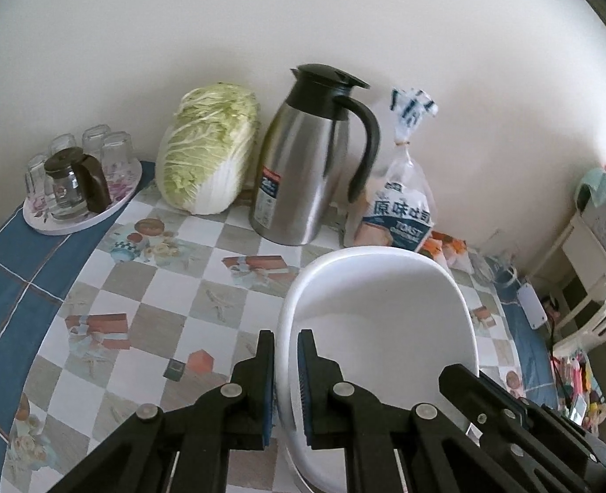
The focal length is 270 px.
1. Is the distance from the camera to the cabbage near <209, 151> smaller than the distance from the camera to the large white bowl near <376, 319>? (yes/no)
No.
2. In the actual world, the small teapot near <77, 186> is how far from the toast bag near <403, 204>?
52.6 cm.
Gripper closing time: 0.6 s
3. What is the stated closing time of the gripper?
The stated closing time of the gripper is 0.6 s.
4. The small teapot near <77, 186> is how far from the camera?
32.2 cm.
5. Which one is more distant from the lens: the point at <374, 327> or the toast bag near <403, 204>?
The toast bag near <403, 204>.
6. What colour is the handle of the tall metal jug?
The handle of the tall metal jug is black.
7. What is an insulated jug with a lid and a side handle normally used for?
It is normally used for keeping drinks hot or cold and pouring them.
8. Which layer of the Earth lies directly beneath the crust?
The mantle lies directly beneath the Earth's crust.
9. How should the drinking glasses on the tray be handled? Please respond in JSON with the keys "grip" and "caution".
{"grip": "Hold each glass gently but securely around its side.", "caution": "Avoid squeezing hard or knocking the glasses together, as they may break."}
